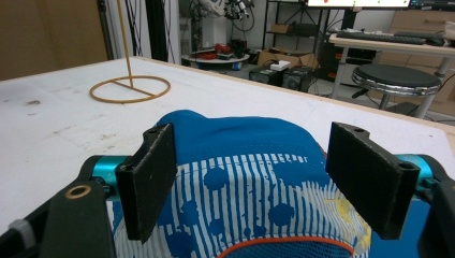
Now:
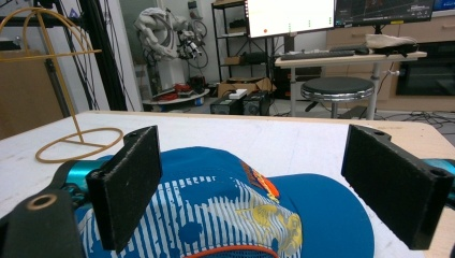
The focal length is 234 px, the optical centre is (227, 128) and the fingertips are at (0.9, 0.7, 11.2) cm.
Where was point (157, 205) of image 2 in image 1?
[250, 178]
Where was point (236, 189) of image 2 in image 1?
[326, 176]
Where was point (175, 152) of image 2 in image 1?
[254, 119]
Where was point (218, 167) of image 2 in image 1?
[307, 147]
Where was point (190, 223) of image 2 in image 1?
[283, 204]
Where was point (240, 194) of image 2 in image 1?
[330, 182]
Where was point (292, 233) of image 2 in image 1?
[364, 233]
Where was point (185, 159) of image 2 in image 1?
[270, 131]
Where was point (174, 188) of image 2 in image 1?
[267, 162]
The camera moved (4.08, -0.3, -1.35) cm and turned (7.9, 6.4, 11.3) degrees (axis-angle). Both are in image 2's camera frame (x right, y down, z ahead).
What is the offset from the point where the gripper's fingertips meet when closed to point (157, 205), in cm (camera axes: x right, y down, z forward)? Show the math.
In image 1: (250, 178)
Lens distortion: small
Corrected for the turn = (250, 178) rotated by (-7.9, -6.4, -11.3) degrees = (237, 209)
Shift in x = 237 - 157 = 80 px
Pixels from centre = 237 - 227 = 10 px
Depth = (focal length * move right - pixels from centre * move ahead) / shift = (234 * 4.08 - 10 * (-1.35)) / 80 = (954.72 - (-13.5)) / 80 = 968.22 / 80 = 12.1 cm
Right of the camera = (x - centre x) * depth / focal length = (157 - 227) * 12.1 / 234 = -3.6 cm
Down from the camera = (y - centre y) * depth / focal length = (205 - 128) * 12.1 / 234 = 4.0 cm
From the fingertips = (right, down, depth) - fingertips = (-3.6, 4.0, 12.1) - (0.9, 0.7, 11.2) = (-4.5, 3.3, 0.9) cm
Between the fingers? no
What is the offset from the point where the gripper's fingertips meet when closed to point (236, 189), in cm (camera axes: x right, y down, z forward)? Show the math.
In image 1: (326, 176)
Lens distortion: small
Corrected for the turn = (326, 176) rotated by (-7.9, -6.4, -11.3) degrees = (310, 190)
Shift in x = 310 - 236 = 74 px
Pixels from centre = 310 - 227 = 83 px
Depth = (focal length * move right - pixels from centre * move ahead) / shift = (234 * 4.08 - 83 * (-1.35)) / 74 = (954.72 - (-112.05)) / 74 = 1066.77 / 74 = 14.4 cm
Right of the camera = (x - centre x) * depth / focal length = (236 - 227) * 14.4 / 234 = 0.6 cm
Down from the camera = (y - centre y) * depth / focal length = (189 - 128) * 14.4 / 234 = 3.8 cm
From the fingertips = (right, down, depth) - fingertips = (0.6, 3.8, 14.4) - (0.9, 0.7, 11.2) = (-0.3, 3.1, 3.2) cm
Between the fingers? no
